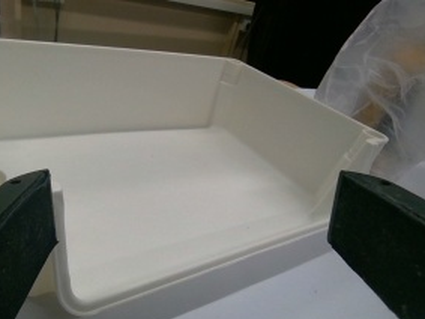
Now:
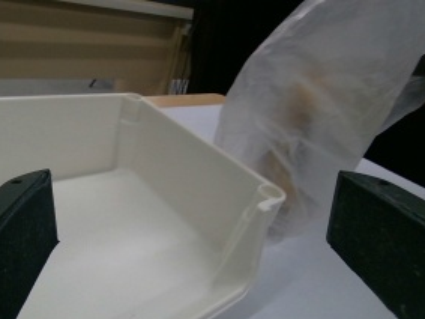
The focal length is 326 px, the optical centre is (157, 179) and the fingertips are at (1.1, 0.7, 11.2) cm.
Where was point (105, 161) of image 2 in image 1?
[201, 118]
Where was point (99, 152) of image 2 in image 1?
[196, 110]
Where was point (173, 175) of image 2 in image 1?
[269, 129]
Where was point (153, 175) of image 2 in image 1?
[247, 131]
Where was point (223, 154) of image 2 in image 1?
[324, 106]
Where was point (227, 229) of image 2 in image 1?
[322, 173]
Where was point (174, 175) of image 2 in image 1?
[270, 129]
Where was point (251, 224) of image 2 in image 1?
[355, 161]
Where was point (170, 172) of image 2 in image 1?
[266, 127]
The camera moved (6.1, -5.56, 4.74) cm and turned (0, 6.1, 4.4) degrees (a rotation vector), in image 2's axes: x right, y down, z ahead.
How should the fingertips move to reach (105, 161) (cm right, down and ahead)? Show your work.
Match in image 1: (201, 118)
Lens distortion: small
Without the rotation = (201, 118) rotated by (0, -6.1, -4.4) degrees = (161, 117)
Disparity in x = 161 - 105 = 56 px
Pixels from centre = 161 - 157 = 4 px
Depth = (focal length * move right - pixels from centre * move ahead) / disparity = (326 * 6.1 - 4 * 4.74) / 56 = (1988.6 - 18.96) / 56 = 1969.64 / 56 = 35.2 cm
Right of the camera = (x - centre x) * depth / focal length = (105 - 157) * 35.2 / 326 = -5.6 cm
Down from the camera = (y - centre y) * depth / focal length = (161 - 179) * 35.2 / 326 = -1.9 cm
Offset = (right, down, depth) - fingertips = (-5.6, -1.9, 35.2) - (1.1, 0.7, 11.2) = (-6.7, -2.6, 24.0) cm
Would the fingertips close on that exact spot? no
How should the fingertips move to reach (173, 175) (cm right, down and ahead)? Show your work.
Match in image 1: (269, 129)
Lens distortion: small
Without the rotation = (269, 129) rotated by (0, -6.1, -4.4) degrees = (227, 124)
Disparity in x = 227 - 173 = 54 px
Pixels from centre = 227 - 157 = 70 px
Depth = (focal length * move right - pixels from centre * move ahead) / disparity = (326 * 6.1 - 70 * 4.74) / 54 = (1988.6 - 331.8) / 54 = 1656.8 / 54 = 30.7 cm
Right of the camera = (x - centre x) * depth / focal length = (173 - 157) * 30.7 / 326 = 1.5 cm
Down from the camera = (y - centre y) * depth / focal length = (175 - 179) * 30.7 / 326 = -0.4 cm
Offset = (right, down, depth) - fingertips = (1.5, -0.4, 30.7) - (1.1, 0.7, 11.2) = (0.4, -1.1, 19.5) cm
Would the fingertips close on that exact spot? no
